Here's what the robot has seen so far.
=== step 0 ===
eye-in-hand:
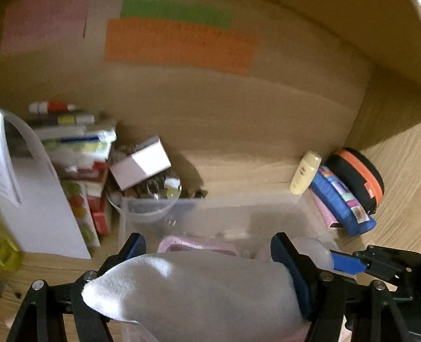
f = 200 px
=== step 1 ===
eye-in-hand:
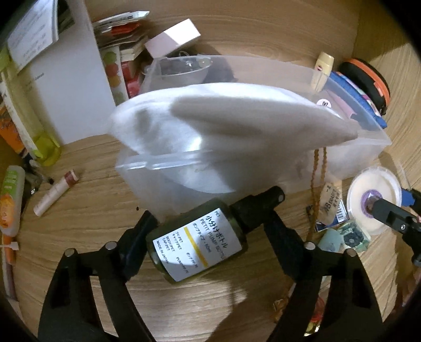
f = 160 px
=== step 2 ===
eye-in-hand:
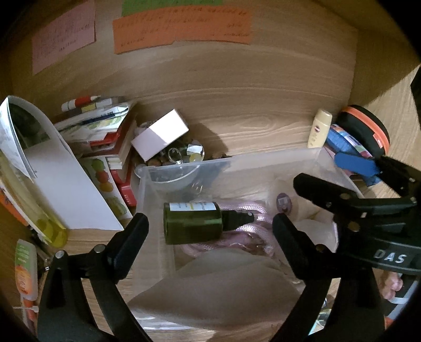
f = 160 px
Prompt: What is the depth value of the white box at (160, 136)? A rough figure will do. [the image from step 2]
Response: Approx. 192 millimeters

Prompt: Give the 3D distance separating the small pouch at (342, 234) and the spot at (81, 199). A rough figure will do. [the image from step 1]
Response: Approx. 261 millimeters

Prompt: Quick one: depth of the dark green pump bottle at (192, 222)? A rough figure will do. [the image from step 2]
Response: Approx. 134 millimeters

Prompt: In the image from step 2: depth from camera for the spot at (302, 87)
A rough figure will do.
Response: Approx. 259 millimeters

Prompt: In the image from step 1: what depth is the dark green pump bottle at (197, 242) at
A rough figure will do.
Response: Approx. 80 millimeters

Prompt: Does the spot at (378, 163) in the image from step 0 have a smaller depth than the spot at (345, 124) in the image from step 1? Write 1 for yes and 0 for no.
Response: 0

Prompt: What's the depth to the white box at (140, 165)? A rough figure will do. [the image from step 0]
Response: Approx. 231 millimeters

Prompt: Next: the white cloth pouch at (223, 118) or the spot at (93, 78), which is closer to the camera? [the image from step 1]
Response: The white cloth pouch at (223, 118)

